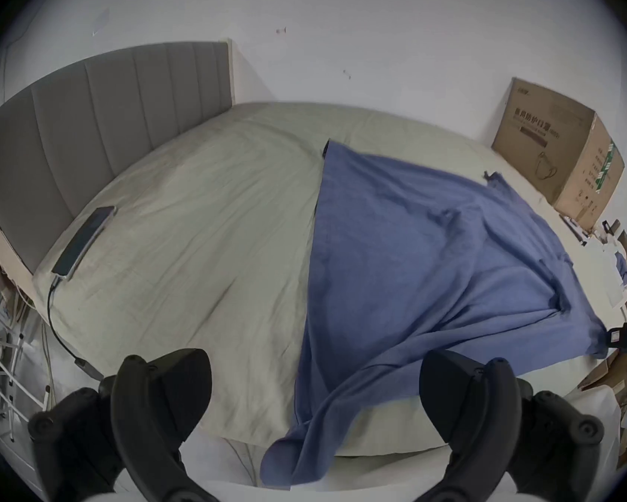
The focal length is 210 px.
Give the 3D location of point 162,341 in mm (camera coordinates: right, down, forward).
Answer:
(-134, 80, 146)

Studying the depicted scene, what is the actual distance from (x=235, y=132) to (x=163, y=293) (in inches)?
19.68

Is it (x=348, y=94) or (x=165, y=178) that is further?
(x=348, y=94)

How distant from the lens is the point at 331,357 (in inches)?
5.98

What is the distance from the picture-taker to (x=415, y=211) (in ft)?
0.94

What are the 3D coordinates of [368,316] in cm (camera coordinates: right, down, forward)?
(4.9, 5.8, 17.9)

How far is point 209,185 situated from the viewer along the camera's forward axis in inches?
12.48

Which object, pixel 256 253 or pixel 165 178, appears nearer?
pixel 256 253

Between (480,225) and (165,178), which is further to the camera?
(165,178)

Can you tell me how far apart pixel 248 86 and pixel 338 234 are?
1113 millimetres

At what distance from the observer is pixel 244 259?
0.710ft

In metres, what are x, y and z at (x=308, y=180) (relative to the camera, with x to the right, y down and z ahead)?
(-0.008, -0.114, 0.332)

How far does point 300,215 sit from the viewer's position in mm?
271

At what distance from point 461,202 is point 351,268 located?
0.890 feet

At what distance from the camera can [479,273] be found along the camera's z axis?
213 millimetres

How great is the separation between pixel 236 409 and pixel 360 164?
39.6 cm

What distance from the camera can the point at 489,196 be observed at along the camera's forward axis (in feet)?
1.15

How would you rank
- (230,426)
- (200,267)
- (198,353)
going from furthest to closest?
(200,267) → (230,426) → (198,353)

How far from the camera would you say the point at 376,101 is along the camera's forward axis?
0.87 meters

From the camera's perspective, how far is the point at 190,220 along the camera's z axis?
10.07 inches

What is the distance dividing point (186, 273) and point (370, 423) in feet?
0.72

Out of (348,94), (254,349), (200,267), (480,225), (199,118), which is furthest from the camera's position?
(348,94)

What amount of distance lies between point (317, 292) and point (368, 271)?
5.9 centimetres
